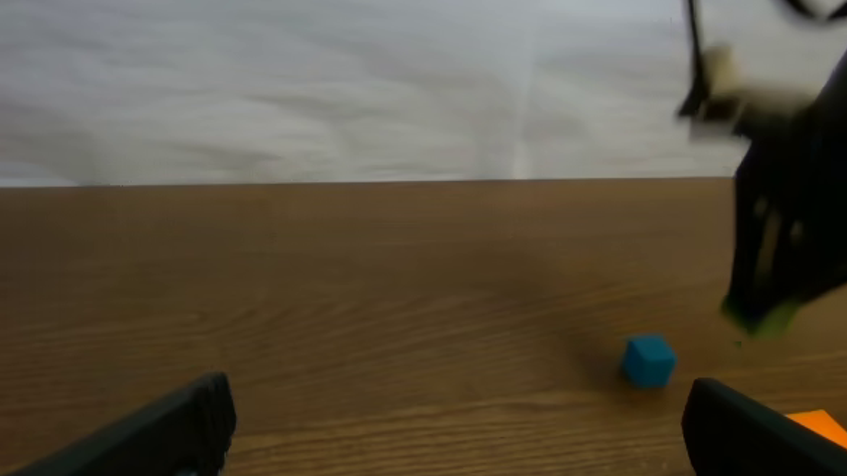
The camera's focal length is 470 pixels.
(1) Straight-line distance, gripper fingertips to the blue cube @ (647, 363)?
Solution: approx. 28.6 cm
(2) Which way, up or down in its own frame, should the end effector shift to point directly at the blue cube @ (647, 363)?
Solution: down
